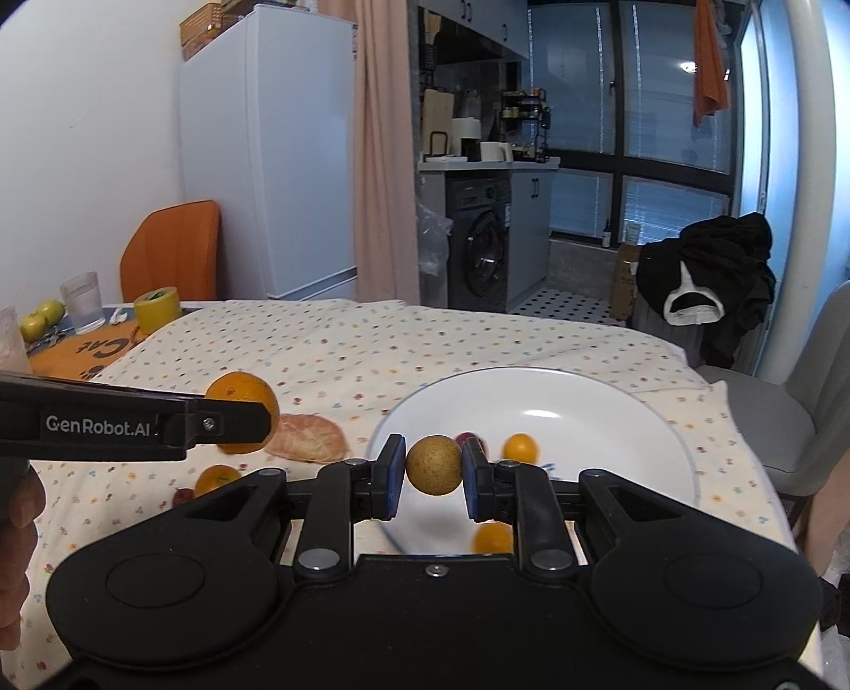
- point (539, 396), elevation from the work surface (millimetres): 24
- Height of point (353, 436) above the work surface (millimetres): 0
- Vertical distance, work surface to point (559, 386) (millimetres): 31
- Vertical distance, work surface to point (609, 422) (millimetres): 23
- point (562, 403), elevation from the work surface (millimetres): 23
